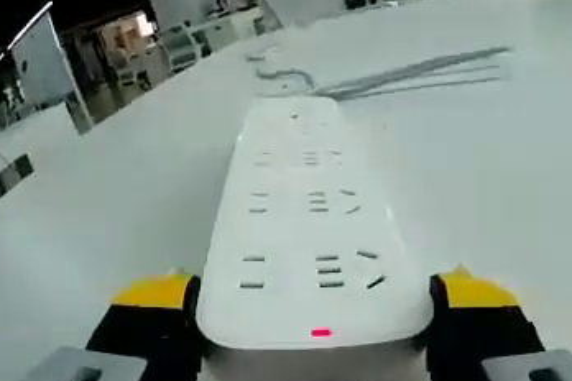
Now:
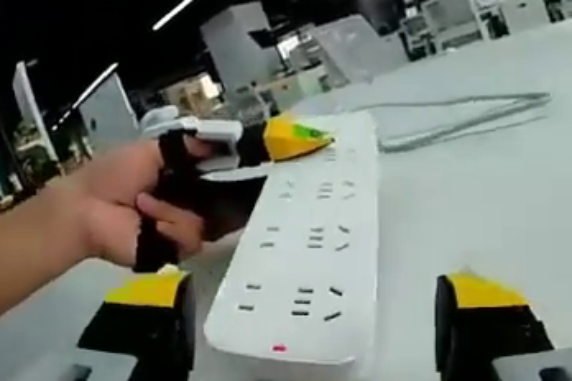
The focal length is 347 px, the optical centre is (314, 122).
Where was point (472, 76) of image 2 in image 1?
[415, 32]
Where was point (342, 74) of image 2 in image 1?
[277, 18]
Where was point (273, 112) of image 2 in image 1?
[205, 52]
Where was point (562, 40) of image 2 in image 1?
[516, 9]
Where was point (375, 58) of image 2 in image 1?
[312, 4]
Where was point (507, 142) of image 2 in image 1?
[452, 111]
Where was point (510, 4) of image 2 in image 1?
out of view
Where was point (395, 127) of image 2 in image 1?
[326, 80]
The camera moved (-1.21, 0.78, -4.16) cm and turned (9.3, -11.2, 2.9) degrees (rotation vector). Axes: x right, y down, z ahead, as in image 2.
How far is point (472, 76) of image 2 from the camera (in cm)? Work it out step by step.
In image 1: (415, 32)
Lens distortion: too large to triangulate
Depth ≈ 56.7 cm
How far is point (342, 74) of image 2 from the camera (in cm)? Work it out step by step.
In image 1: (277, 18)
Lens distortion: small
Corrected for the turn = (277, 18) rotated by (-9.3, 11.2, -2.9) degrees = (342, 78)
Parallax in y = 78 − 74 = 4 px, too small to triangulate
Depth ≈ 134.4 cm
